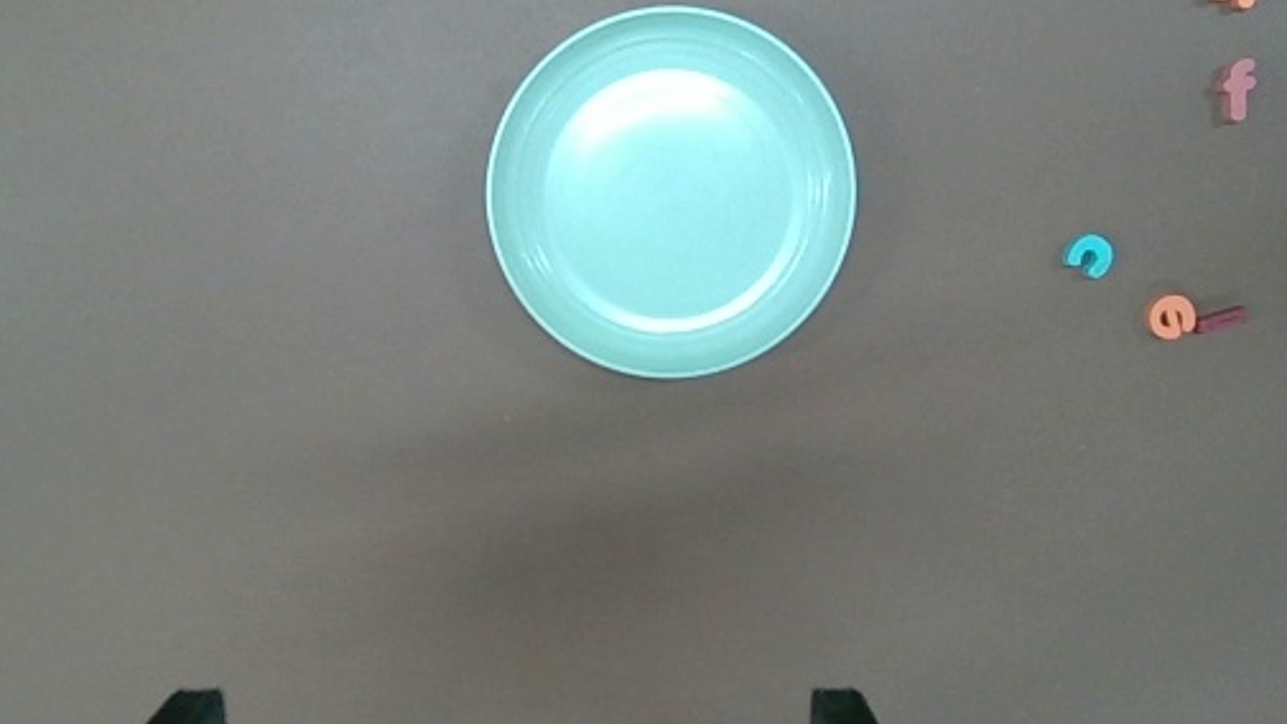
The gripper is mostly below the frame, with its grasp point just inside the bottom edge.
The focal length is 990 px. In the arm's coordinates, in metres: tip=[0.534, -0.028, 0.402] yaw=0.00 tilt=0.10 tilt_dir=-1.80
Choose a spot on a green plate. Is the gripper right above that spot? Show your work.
Green plate: pixel (668, 174)
Spot straight below the gripper: (581, 316)
Gap right in the image ≈ 0.049 m
Gap up in the image ≈ 0.077 m
Image right, in the arm's axes = (cos(yaw), sin(yaw)) = (cos(0.00), sin(0.00)) = (1.000, 0.000)
Image up, in the arm's axes = (-sin(yaw), cos(yaw)) = (0.000, 1.000)
Move = gap right * image right + gap up * image up = 0.049 * (1.000, 0.000) + 0.077 * (0.000, 1.000) = (0.049, 0.077) m
New position = tip + move = (0.534, -0.028) + (0.049, 0.077) = (0.583, 0.049) m
Distance to move = sqrt(0.049^2 + 0.077^2) = 0.091 m
Lined up (within 0.02 m)? 0.091 >= 0.02, so no
